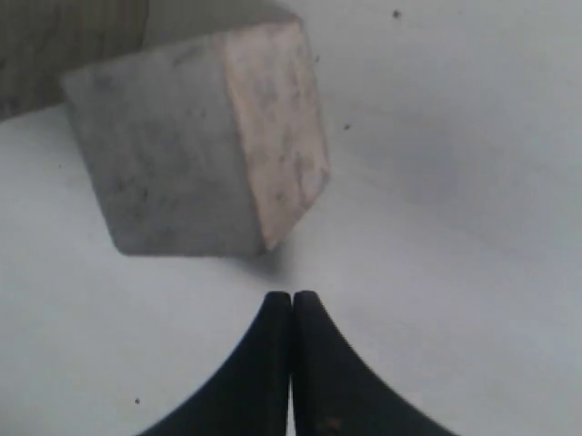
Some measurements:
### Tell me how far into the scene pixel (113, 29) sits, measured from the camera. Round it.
0.11 m from the camera.

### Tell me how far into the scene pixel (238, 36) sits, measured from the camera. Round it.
0.08 m from the camera.

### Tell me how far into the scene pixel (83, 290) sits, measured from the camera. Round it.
0.18 m from the camera.

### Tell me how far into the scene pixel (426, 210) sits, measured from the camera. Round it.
0.11 m from the camera.

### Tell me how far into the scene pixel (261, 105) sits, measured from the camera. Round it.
0.08 m from the camera.

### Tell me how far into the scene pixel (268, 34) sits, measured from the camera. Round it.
0.09 m from the camera.

